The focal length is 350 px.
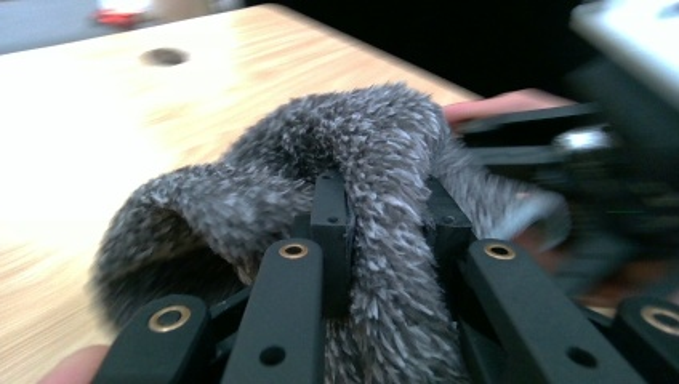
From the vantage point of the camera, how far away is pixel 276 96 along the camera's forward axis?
1.281 feet

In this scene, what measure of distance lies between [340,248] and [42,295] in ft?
0.69

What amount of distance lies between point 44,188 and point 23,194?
0.01 meters

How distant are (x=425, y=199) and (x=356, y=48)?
0.49m

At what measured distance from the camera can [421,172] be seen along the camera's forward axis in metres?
0.09

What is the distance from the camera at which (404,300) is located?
7.3 centimetres

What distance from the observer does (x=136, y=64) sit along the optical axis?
0.39m

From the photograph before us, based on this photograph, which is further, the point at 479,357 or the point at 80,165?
the point at 80,165

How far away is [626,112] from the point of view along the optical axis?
0.10 m

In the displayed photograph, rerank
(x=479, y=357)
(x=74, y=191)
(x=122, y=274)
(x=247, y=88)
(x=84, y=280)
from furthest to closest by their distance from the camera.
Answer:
(x=247, y=88) → (x=74, y=191) → (x=84, y=280) → (x=122, y=274) → (x=479, y=357)

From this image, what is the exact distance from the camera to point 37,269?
206mm

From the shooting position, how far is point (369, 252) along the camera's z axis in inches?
3.18

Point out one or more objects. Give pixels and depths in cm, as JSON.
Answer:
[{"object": "fabric", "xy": [377, 199], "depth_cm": 8.6}]

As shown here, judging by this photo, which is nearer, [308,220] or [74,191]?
[308,220]

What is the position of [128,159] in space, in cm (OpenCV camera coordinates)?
(-17.3, -2.7, 28.4)

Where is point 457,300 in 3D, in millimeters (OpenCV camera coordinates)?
(26, 24, 77)

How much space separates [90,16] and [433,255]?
2.29 m

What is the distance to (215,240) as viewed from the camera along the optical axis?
9.9 centimetres
